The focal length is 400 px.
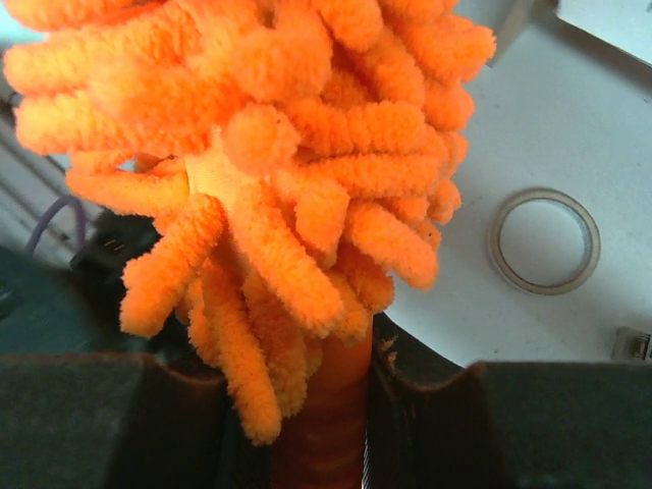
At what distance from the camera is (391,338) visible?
0.096m

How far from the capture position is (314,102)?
7.1 centimetres

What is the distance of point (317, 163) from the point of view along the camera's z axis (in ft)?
0.243

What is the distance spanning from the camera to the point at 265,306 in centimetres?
7.5

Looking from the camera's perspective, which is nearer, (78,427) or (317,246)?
(78,427)

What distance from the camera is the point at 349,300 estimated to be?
3.27 inches

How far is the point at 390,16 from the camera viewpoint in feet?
0.249

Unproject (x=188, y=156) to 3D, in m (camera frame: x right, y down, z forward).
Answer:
(-0.025, -0.017, 0.075)

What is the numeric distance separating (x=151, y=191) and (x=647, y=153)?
43.9 cm

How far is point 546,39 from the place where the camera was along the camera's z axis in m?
0.381

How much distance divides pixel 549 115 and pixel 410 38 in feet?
1.179

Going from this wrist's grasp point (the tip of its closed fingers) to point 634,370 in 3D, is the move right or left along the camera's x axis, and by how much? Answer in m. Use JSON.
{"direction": "right", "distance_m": 0.028}

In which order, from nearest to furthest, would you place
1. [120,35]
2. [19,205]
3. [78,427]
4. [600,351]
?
[78,427]
[120,35]
[600,351]
[19,205]

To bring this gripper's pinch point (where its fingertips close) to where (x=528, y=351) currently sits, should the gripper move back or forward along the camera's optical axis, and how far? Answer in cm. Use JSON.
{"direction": "forward", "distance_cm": 19.3}

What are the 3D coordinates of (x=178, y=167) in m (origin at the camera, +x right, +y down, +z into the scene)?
(-0.029, -0.016, 0.081)

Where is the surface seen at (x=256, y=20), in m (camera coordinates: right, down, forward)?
(-0.011, -0.036, 0.064)

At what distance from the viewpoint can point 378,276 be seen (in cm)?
8.5

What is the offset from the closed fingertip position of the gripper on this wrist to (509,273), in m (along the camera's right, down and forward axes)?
(0.162, 0.004, 0.200)

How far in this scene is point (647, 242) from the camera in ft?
1.154

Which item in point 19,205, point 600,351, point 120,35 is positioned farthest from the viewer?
point 19,205

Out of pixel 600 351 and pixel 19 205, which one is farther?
pixel 19 205

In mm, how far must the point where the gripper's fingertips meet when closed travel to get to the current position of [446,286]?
230

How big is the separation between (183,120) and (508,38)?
365 millimetres

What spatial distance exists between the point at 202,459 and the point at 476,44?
0.089 metres

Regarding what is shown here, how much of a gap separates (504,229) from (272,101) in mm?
336

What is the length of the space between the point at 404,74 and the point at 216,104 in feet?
0.116

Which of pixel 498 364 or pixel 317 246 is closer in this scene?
pixel 498 364
